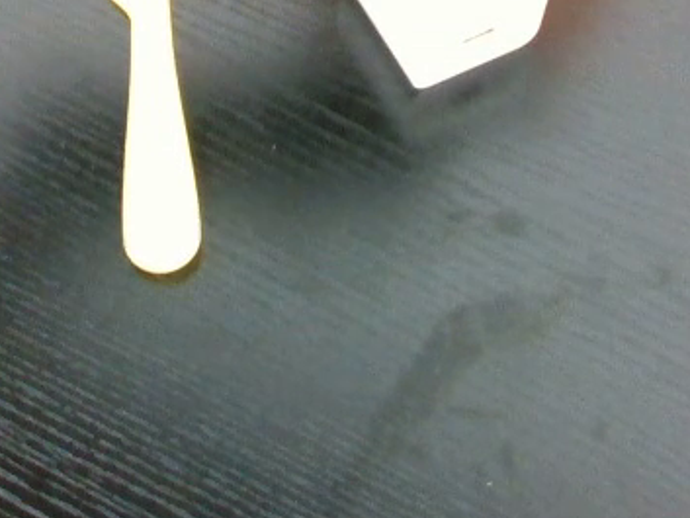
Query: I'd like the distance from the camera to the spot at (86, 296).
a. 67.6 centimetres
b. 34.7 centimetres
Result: b
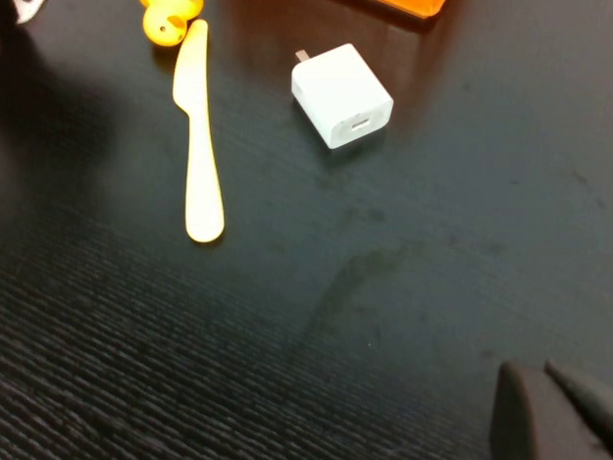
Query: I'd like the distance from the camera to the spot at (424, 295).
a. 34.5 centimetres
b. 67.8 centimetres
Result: a
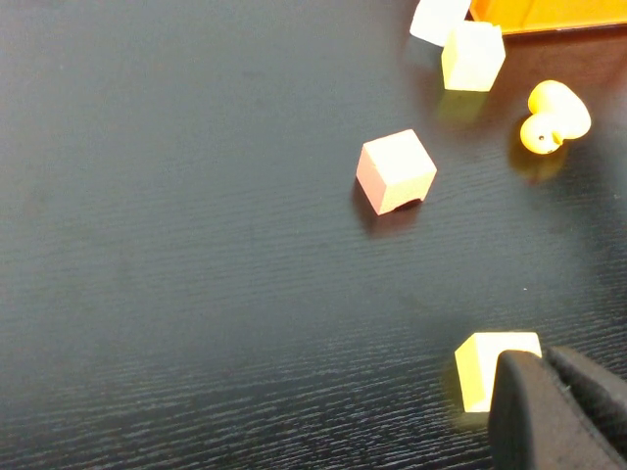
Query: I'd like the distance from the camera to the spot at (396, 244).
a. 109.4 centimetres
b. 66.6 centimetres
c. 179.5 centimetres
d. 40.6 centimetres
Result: d
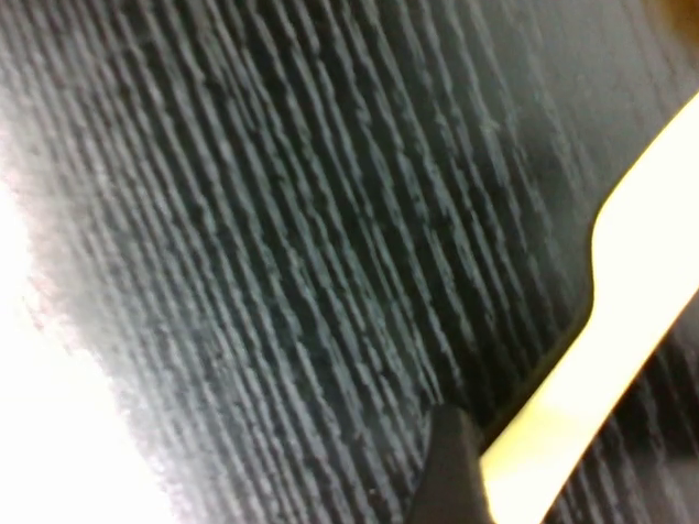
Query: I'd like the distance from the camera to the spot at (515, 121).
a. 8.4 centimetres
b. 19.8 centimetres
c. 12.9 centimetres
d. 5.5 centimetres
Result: c
